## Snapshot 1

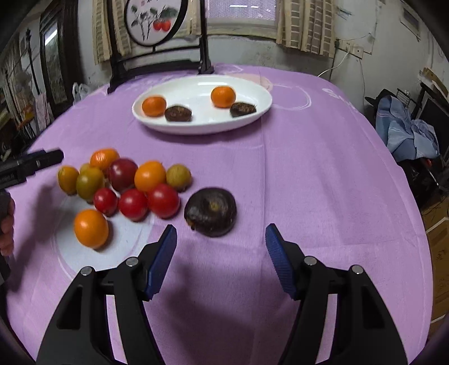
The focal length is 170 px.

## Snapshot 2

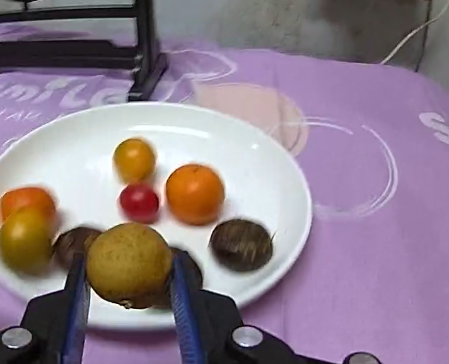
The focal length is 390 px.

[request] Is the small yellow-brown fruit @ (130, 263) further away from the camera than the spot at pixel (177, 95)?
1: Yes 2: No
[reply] 2
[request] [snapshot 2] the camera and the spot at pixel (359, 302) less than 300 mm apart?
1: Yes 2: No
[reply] 1
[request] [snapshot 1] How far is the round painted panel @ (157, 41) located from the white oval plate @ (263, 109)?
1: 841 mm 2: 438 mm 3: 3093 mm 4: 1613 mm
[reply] 2
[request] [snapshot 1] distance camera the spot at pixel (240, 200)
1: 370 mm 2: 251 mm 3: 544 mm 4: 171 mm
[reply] 4
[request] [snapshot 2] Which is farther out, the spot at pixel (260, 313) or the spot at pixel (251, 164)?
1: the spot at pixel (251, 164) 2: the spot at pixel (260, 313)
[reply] 1
